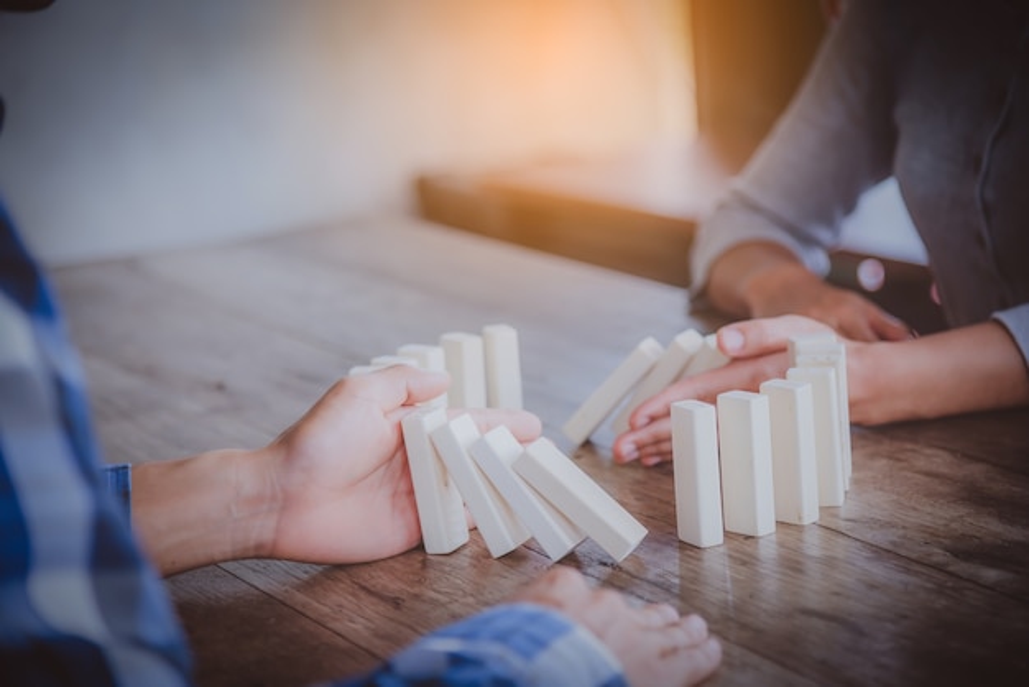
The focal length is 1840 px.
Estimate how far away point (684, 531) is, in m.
0.94
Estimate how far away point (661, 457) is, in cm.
103.6
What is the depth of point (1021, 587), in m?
0.88
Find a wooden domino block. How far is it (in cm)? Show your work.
Position in the image: (697, 474)
Endpoints: (692, 401), (702, 546)
Apparent span = √((702 - 692)² + (546 - 401)²) = 145 px
Real span ≈ 7.3 cm
Depth = focal length × real span / apparent span = 1840 × 7.3 / 145 = 92.6 cm
